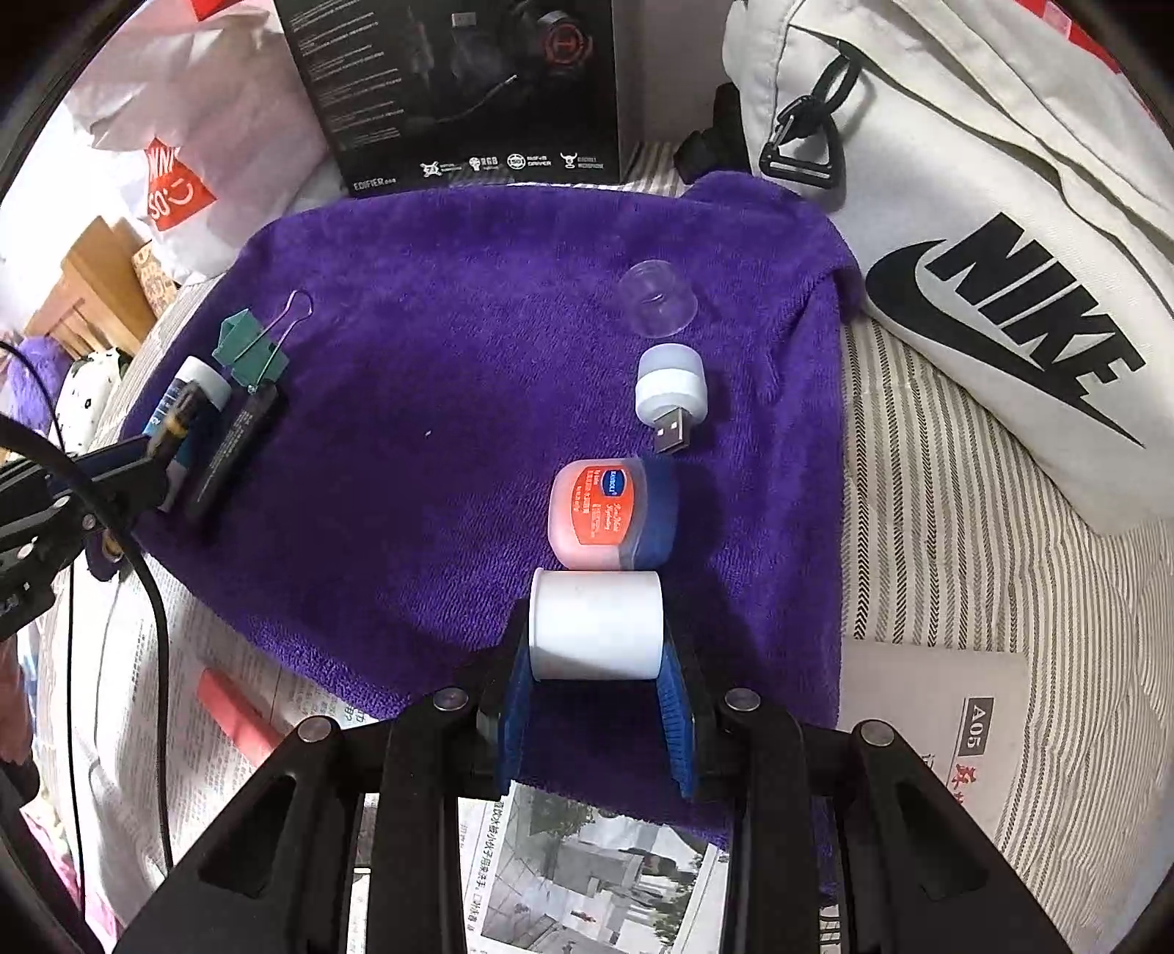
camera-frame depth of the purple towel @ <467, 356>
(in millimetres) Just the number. 172
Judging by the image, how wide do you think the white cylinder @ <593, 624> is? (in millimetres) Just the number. 31
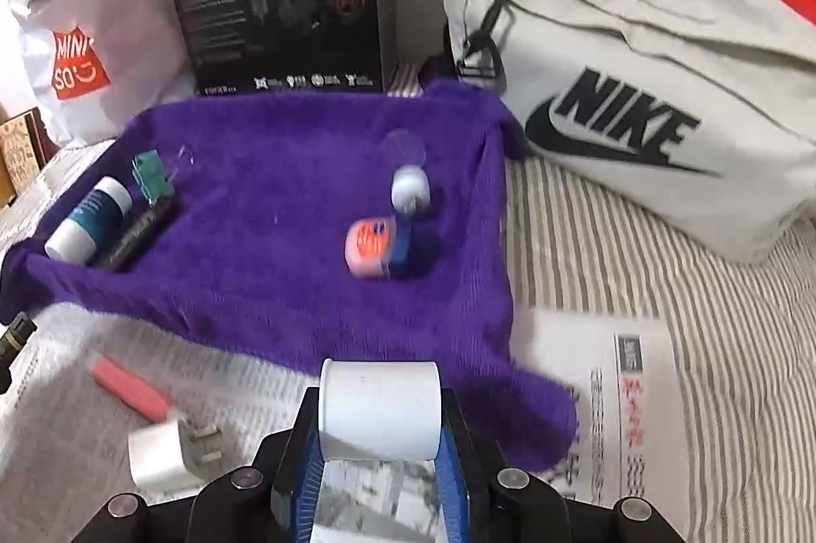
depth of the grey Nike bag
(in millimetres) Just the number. 186
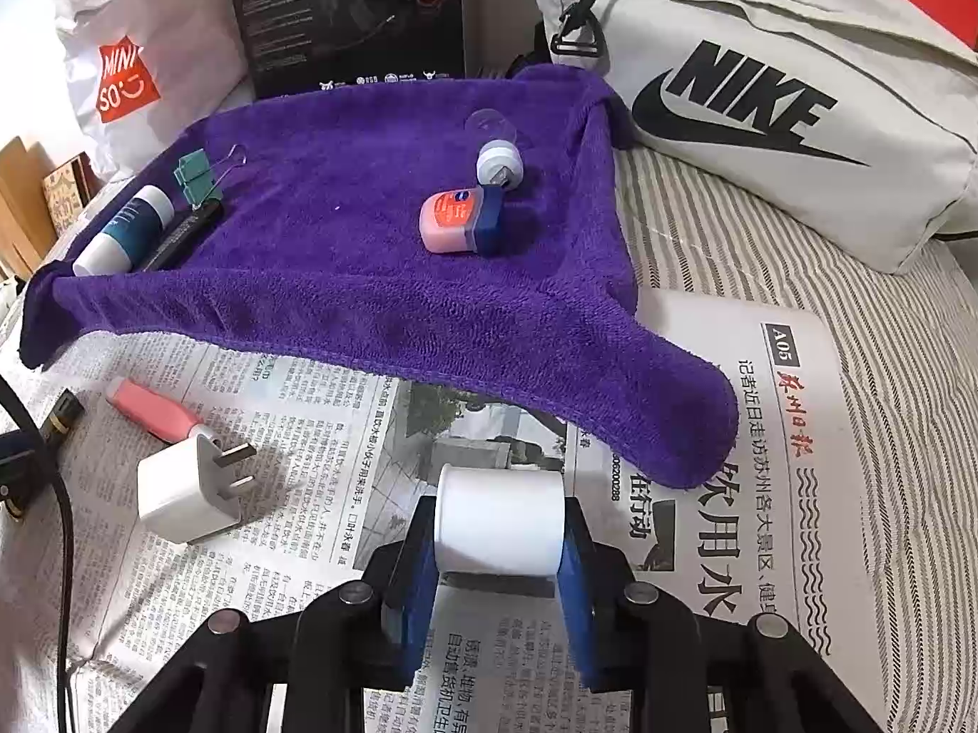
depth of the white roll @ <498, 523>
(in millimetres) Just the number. 101
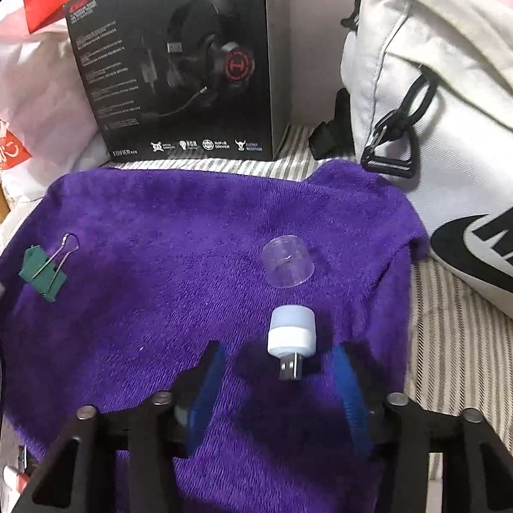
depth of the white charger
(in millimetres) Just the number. 122
